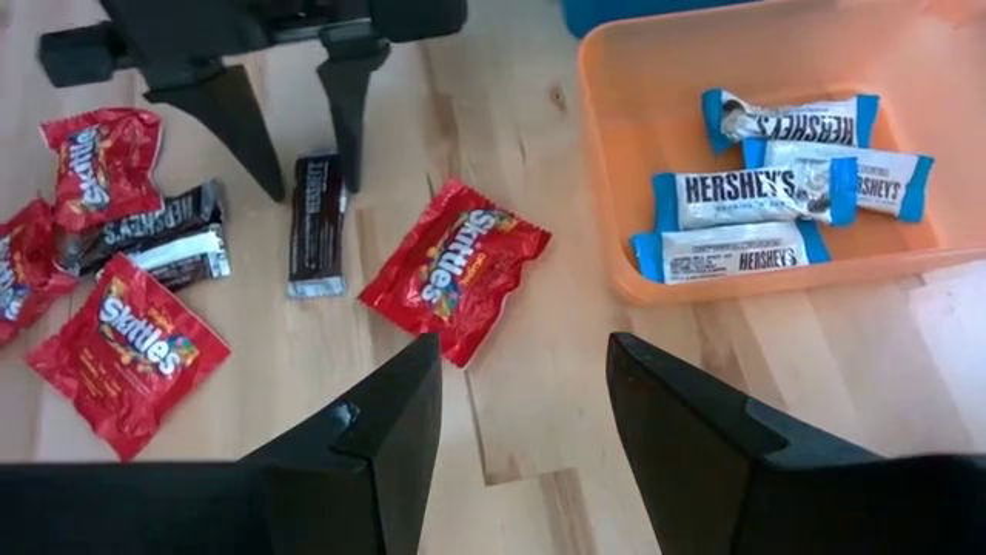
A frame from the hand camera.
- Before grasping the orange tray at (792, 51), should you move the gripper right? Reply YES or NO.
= YES.
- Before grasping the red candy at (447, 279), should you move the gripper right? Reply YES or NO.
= NO.
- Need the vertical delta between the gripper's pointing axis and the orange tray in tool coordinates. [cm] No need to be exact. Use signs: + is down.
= -7
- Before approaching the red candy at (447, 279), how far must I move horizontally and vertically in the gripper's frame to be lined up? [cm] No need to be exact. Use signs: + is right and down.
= [-3, 4]
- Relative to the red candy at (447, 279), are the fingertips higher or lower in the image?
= Lower.
